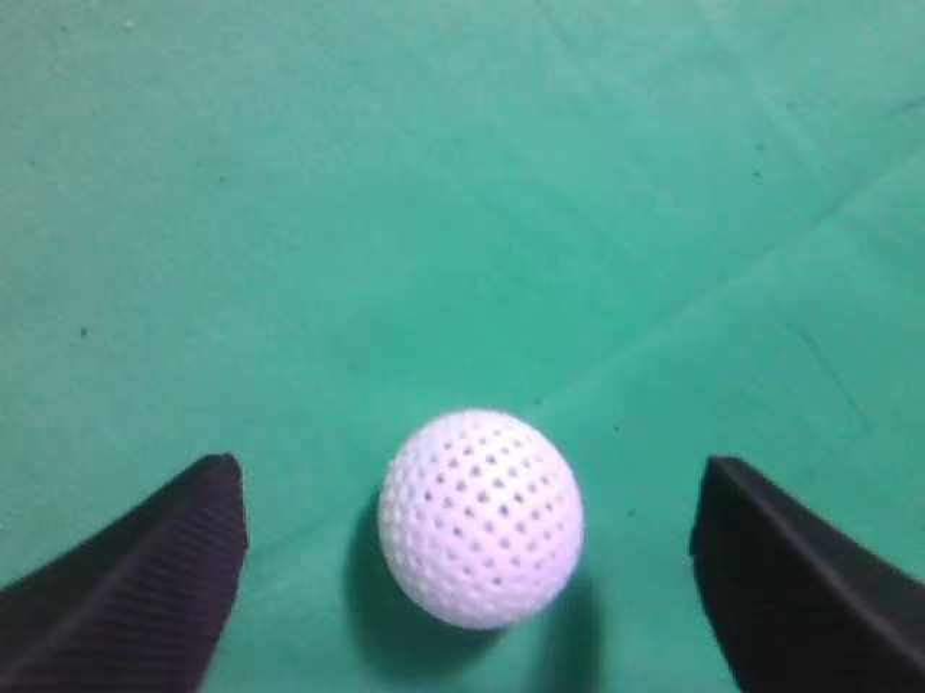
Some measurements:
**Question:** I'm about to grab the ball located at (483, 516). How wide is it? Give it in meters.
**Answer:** 0.039 m

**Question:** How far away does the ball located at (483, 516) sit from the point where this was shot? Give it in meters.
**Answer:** 0.123 m

